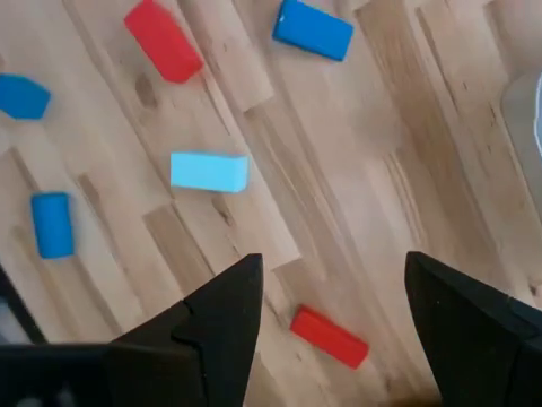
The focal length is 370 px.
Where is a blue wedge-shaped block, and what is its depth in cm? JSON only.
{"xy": [19, 96], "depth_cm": 33.4}
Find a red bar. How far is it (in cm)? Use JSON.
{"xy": [313, 327], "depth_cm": 35.0}
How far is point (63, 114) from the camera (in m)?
0.36
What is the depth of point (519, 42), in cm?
28.9
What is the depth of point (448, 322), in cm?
8.0
